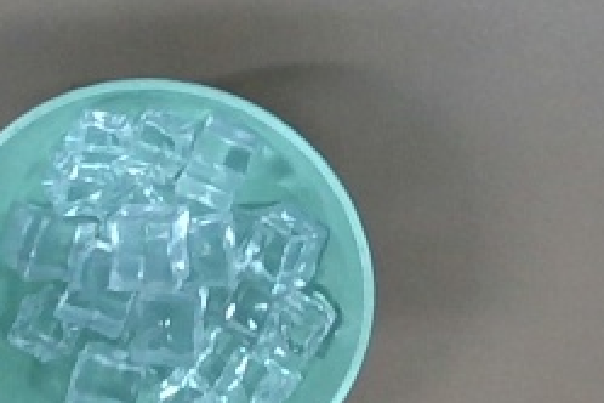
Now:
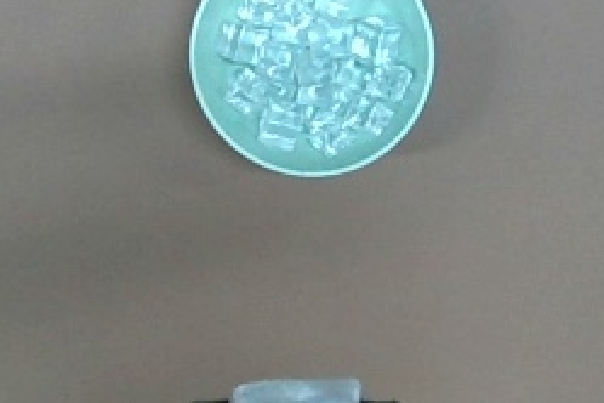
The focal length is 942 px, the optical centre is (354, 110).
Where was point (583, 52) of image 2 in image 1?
out of view
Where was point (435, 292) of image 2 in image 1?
out of view
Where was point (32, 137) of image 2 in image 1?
out of view
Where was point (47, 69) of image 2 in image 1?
out of view
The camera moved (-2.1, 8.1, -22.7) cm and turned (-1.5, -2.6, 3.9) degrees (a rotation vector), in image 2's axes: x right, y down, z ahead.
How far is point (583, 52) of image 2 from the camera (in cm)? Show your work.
In image 1: out of view, so can't triangulate
Depth ≈ 56.4 cm
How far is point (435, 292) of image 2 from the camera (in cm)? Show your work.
In image 1: out of view, so can't triangulate
Depth ≈ 59.5 cm
